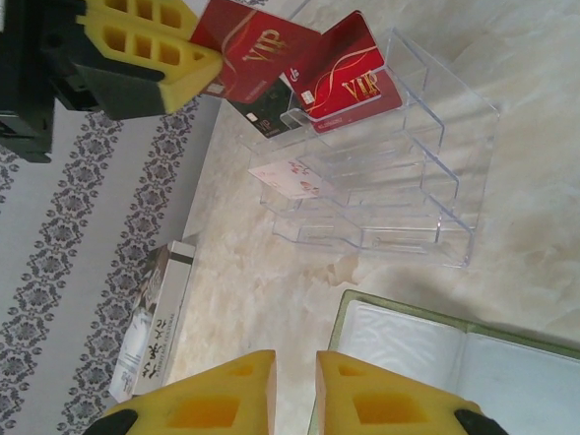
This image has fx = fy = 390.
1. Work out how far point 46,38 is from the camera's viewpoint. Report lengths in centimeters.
It's roughly 15.9 centimeters from the lens.
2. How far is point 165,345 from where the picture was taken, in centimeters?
It's 61.3 centimeters away.
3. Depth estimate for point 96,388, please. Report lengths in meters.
Roughly 0.710 meters from the viewpoint.
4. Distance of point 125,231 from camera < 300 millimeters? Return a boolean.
False
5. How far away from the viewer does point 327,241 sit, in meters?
It's 0.355 meters away.
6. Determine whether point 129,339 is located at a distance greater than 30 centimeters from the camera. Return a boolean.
True
